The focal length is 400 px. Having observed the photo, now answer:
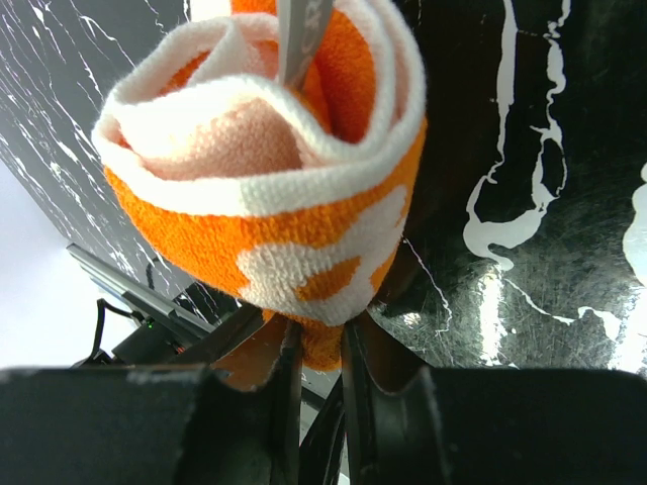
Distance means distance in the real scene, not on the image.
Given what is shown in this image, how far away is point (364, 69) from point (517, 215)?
0.06 metres

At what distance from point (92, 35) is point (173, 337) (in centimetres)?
37.4

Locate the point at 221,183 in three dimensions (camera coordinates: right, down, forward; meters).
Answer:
(-0.019, -0.011, 0.071)

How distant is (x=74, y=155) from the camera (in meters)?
0.32

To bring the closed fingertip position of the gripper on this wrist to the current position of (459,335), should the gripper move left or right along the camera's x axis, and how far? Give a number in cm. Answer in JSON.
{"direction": "right", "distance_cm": 5.3}

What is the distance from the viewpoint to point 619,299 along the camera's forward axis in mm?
102

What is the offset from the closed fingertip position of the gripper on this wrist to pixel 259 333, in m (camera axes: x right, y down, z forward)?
(-0.015, 0.003, -0.049)

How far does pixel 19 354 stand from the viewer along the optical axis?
663 mm

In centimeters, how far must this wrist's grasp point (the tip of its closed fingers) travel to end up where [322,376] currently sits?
14.2

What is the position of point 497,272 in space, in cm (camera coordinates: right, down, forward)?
(5.2, 0.8, 12.1)

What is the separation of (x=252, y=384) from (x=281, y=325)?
3.9 centimetres

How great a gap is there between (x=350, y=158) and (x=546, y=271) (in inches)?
2.82

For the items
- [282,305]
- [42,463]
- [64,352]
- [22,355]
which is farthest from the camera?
[64,352]

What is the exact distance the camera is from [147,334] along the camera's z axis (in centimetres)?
48.1

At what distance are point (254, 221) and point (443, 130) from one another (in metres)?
0.06

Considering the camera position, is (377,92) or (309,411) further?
(309,411)

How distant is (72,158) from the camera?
0.33 m

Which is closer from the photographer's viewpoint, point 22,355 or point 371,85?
point 371,85

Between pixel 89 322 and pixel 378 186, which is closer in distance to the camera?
pixel 378 186

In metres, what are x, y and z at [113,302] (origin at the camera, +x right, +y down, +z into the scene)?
(-0.384, 0.100, 0.705)

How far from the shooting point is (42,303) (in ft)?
2.20

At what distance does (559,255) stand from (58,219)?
0.63 metres

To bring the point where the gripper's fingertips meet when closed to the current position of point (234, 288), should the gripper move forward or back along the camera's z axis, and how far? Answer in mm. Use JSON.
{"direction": "back", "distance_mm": 56}

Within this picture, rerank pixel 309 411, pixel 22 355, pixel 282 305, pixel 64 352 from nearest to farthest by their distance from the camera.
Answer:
pixel 282 305 → pixel 309 411 → pixel 22 355 → pixel 64 352

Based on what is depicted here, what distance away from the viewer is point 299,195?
71mm

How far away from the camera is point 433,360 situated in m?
0.17

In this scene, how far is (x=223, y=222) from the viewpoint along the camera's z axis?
0.245ft
